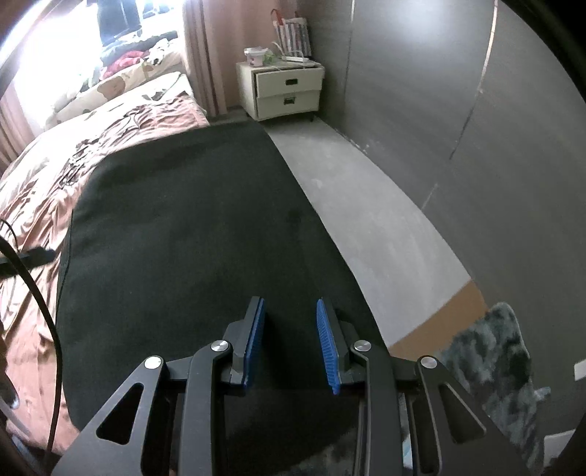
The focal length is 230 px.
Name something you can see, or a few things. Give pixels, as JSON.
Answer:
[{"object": "white nightstand", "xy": [286, 92]}, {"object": "curtain", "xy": [212, 48]}, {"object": "furry rug", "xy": [494, 359]}]

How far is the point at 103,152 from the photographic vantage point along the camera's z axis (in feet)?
1.260

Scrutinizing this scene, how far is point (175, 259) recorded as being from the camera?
0.141 m
